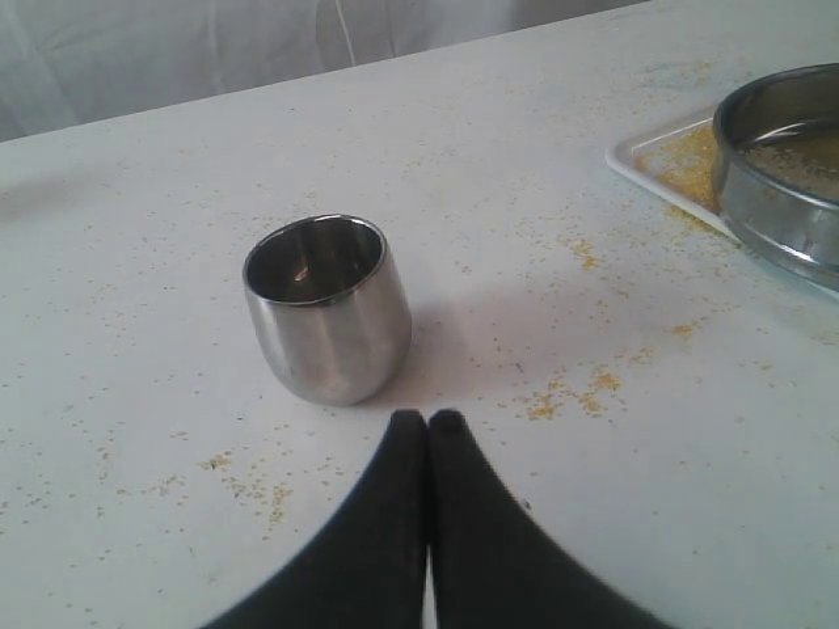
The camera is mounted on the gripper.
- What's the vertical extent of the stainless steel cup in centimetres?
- 7.6 cm.
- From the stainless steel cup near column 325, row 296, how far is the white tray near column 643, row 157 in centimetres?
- 29.1 cm.
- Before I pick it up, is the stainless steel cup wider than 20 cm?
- Nope.
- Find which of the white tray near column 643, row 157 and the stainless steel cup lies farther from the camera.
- The white tray.
